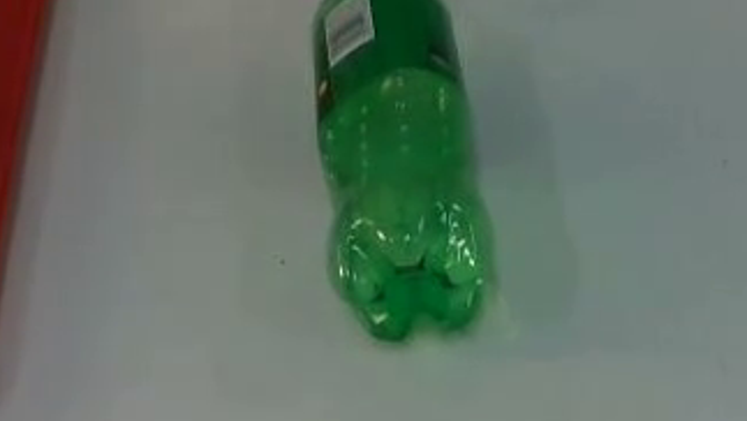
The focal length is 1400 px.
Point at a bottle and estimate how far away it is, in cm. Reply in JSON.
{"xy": [412, 237], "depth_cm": 50.8}
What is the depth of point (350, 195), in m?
0.533
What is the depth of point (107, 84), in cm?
66.5
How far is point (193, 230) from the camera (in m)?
0.592
